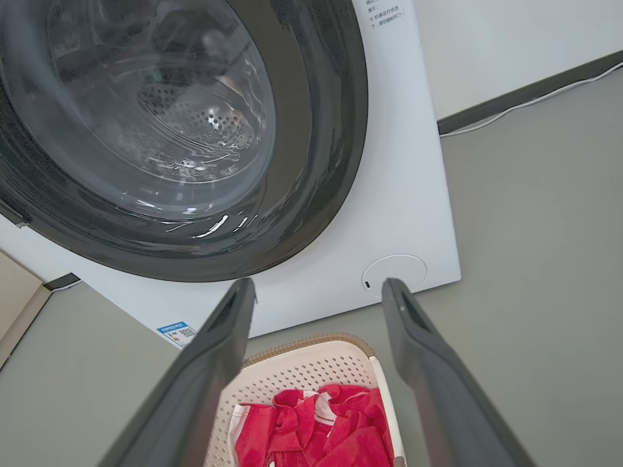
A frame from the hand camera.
From the lens, the surface at (x=357, y=172) is about 41.4 cm away.
The basket at (x=314, y=366) is at a depth of 44.5 cm.
Along the camera's viewing axis, the surface at (x=520, y=220) is 58.8 cm out.
From the camera's viewpoint, the closer of the surface at (x=301, y=359) and the surface at (x=375, y=448) is the surface at (x=375, y=448).
The basket at (x=314, y=366) and the surface at (x=357, y=172) are 27.7 cm apart.
From where the picture was taken, the surface at (x=418, y=273) is about 53.1 cm away.
